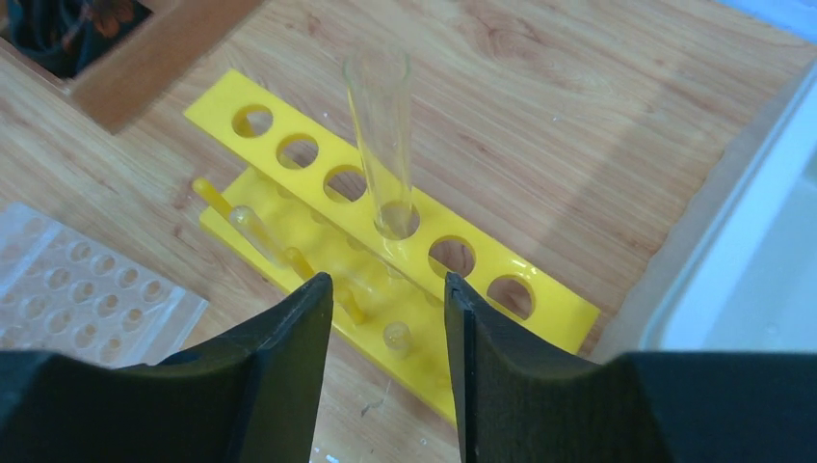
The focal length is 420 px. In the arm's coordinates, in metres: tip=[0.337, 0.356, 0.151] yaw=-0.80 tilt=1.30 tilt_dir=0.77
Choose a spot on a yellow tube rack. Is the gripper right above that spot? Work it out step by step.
Yellow tube rack: at (412, 303)
Where the gripper would land: (394, 339)
Error right in the picture ≈ 0.012 m
Error up in the picture ≈ 0.022 m
Picture right, in the arm's axes = (cos(yaw), sin(yaw)) = (cos(-0.80), sin(-0.80)) = (0.697, -0.717)
Picture up, in the arm's axes = (-sin(yaw), cos(yaw)) = (0.717, 0.697)
Move = error right × picture right + error up × picture up = 0.012 × (0.697, -0.717) + 0.022 × (0.717, 0.697) = (0.024, 0.007) m
New position = tip + move = (0.337, 0.356) + (0.024, 0.007) = (0.361, 0.363) m
Distance to move = √(0.024² + 0.007²) = 0.025 m
Lined up (within 0.02 m)? 0.025 ≥ 0.02, so no
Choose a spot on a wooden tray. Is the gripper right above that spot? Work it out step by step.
Wooden tray: at (128, 76)
Where the gripper would land: (394, 339)
Error right in the picture ≈ -0.199 m
Error up in the picture ≈ 0.187 m
Picture right, in the arm's axes = (cos(yaw), sin(yaw)) = (cos(-0.80), sin(-0.80)) = (0.697, -0.717)
Picture up, in the arm's axes = (-sin(yaw), cos(yaw)) = (0.717, 0.697)
Move = error right × picture right + error up × picture up = -0.199 × (0.697, -0.717) + 0.187 × (0.717, 0.697) = (-0.005, 0.273) m
New position = tip + move = (0.337, 0.356) + (-0.005, 0.273) = (0.332, 0.629) m
Distance to move = √((-0.005)² + 0.273²) = 0.273 m
Lined up (within 0.02 m)? 0.273 ≥ 0.02, so no
